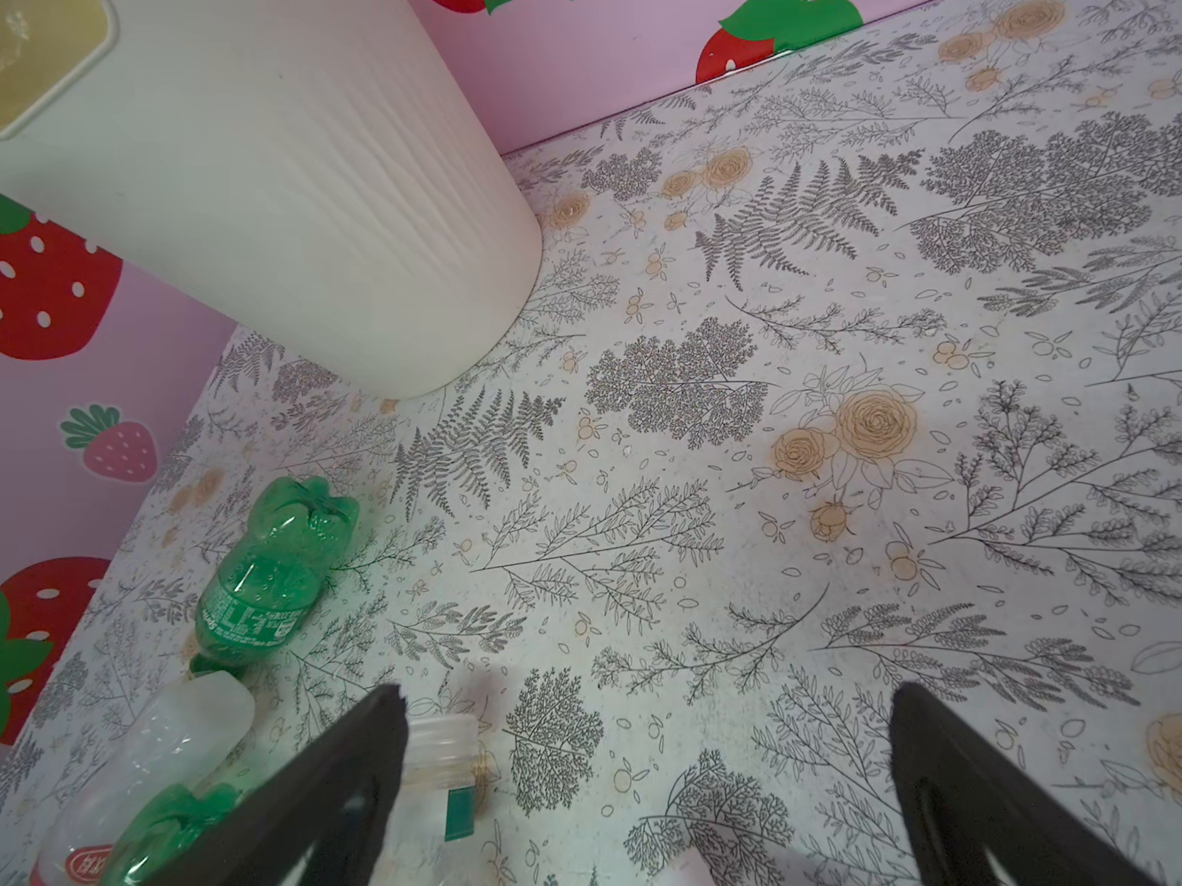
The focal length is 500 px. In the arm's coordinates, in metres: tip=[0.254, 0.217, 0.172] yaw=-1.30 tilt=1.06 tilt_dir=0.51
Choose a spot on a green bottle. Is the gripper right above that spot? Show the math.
Green bottle: pixel (260, 595)
Spot straight below the gripper: (786, 735)
Gap right in the image ≈ -0.317 m
Gap up in the image ≈ 0.080 m
Image right, in the arm's axes = (cos(yaw), sin(yaw)) = (cos(-1.30), sin(-1.30)) = (0.267, -0.964)
Image up, in the arm's axes = (-sin(yaw), cos(yaw)) = (0.964, 0.267)
Move = gap right × image right + gap up × image up = -0.317 × (0.267, -0.964) + 0.080 × (0.964, 0.267) = (-0.008, 0.327) m
New position = tip + move = (0.254, 0.217) + (-0.008, 0.327) = (0.246, 0.544) m
Distance to move = √((-0.008)² + 0.327²) = 0.327 m
Lined up (within 0.02 m)? 0.327 ≥ 0.02, so no
